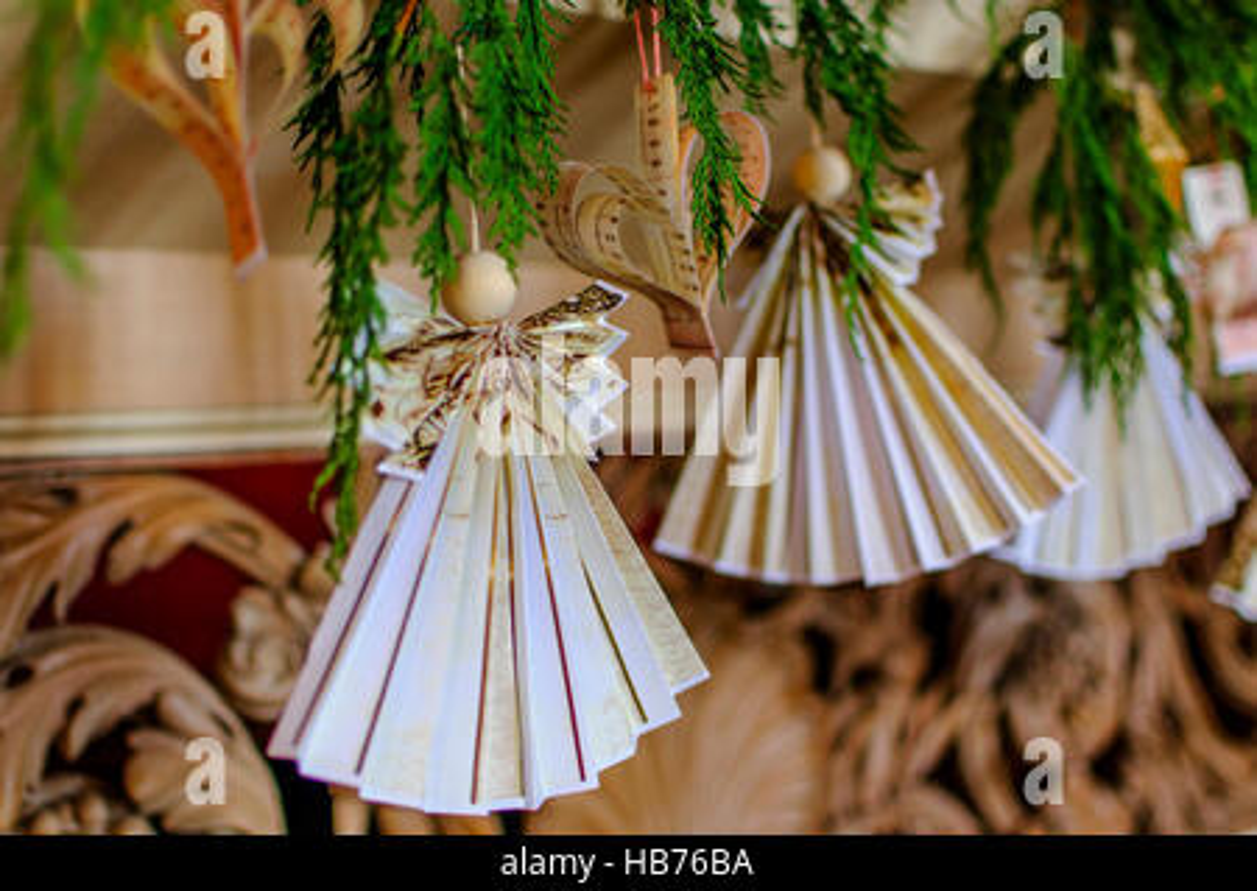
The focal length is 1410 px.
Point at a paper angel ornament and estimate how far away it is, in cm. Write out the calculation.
Position in the image: (490, 579)
Edges: (456, 808), (534, 317)
Size in the image = √((534 − 456)² + (808 − 317)²) = 497 px
Real size ≈ 10.5 cm
Depth = focal length × real size ÷ size in the image = 1410 × 10.5 ÷ 497 = 29.8 cm
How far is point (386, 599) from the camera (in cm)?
29.6
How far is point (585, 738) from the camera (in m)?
0.293
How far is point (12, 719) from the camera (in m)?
0.373
